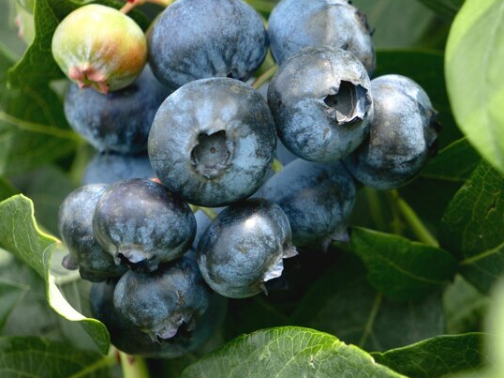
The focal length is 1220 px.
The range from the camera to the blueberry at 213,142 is 151 millimetres.
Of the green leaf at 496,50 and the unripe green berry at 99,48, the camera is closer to the green leaf.
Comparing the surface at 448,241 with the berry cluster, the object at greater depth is the surface at 448,241.
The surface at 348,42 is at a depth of 166 millimetres.
